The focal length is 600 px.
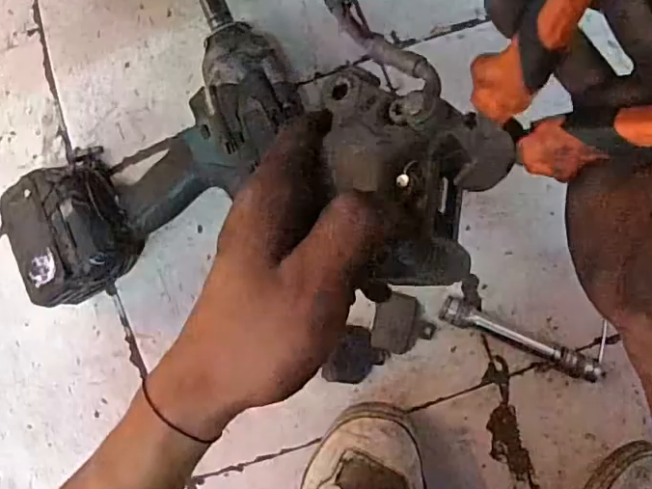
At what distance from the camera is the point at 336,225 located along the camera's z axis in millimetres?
208

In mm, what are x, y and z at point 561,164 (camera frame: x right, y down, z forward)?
(75, -27, 180)

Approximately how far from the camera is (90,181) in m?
0.47

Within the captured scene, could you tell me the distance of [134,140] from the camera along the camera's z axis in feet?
1.75

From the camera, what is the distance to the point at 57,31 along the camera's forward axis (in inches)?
21.44

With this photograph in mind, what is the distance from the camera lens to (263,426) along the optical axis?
19.99 inches

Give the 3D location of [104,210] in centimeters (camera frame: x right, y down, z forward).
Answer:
(-18.3, -3.2, 46.7)

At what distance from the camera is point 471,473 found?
48.5 centimetres

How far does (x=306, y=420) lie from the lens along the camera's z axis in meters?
0.50

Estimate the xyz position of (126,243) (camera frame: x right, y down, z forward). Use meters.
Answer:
(-0.166, -0.004, 0.477)

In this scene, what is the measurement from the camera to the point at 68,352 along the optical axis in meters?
0.54

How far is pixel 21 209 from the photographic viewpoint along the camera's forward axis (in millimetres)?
467
